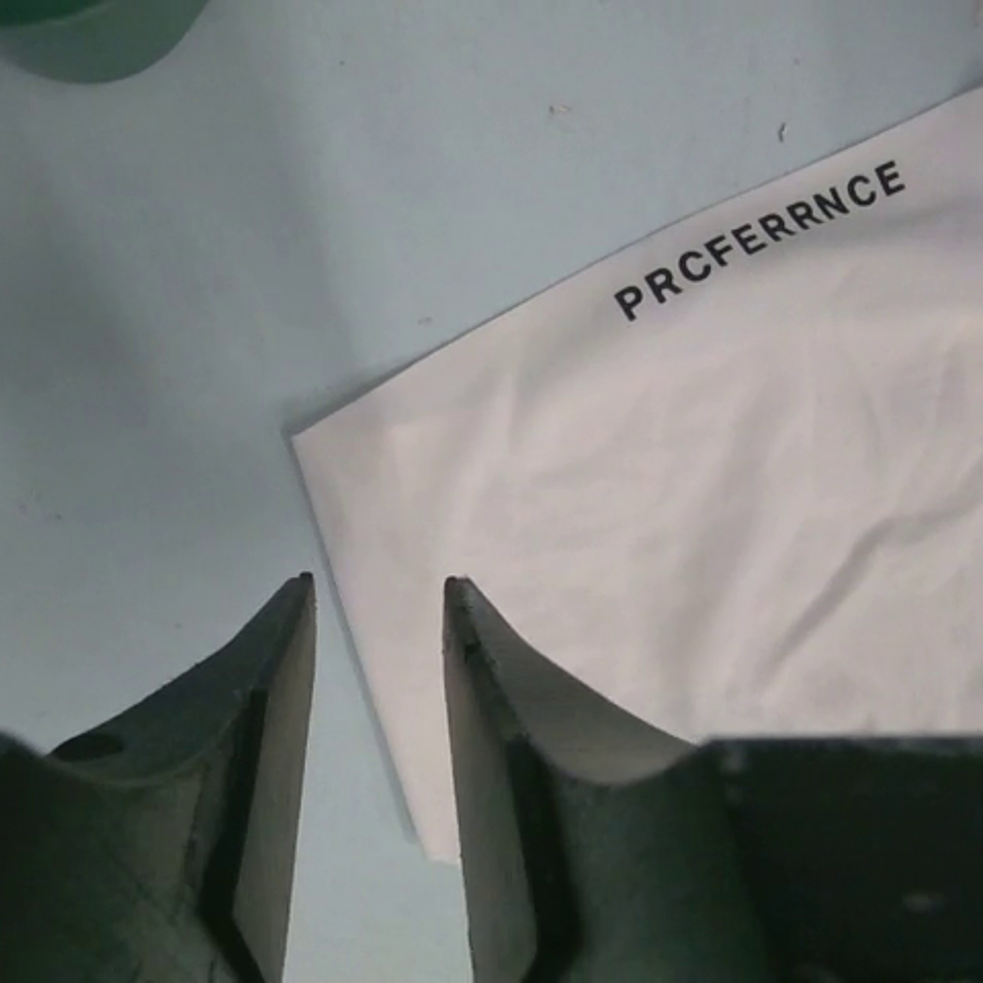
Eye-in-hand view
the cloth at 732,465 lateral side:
right
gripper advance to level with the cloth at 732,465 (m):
0.054
